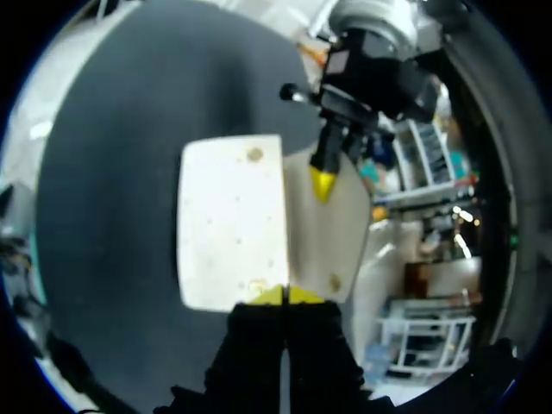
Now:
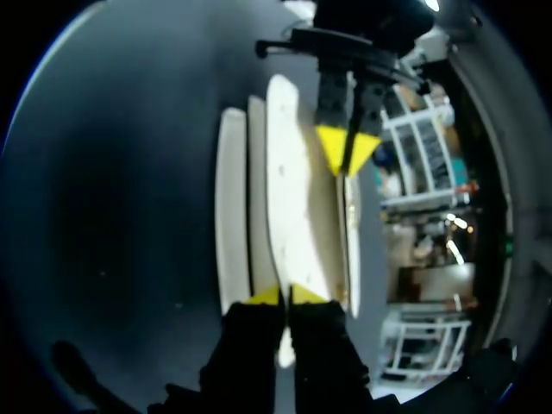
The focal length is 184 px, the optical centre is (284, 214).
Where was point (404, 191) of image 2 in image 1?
[402, 186]
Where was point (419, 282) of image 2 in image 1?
[426, 277]
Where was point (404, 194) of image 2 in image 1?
[402, 189]
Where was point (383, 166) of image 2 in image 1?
[380, 162]
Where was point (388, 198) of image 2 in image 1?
[387, 194]
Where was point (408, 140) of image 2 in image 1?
[405, 134]
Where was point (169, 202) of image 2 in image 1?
[133, 215]
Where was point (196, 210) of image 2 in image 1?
[147, 219]
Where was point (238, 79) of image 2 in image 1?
[176, 126]
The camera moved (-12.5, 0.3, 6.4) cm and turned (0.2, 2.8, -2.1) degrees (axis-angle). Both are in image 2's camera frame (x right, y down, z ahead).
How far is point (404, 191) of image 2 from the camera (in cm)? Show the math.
In image 1: (402, 186)
Lens distortion: too large to triangulate
Depth ≈ 220.3 cm
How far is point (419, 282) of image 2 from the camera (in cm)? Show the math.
In image 1: (426, 277)
Lens distortion: too large to triangulate
Depth ≈ 294.9 cm
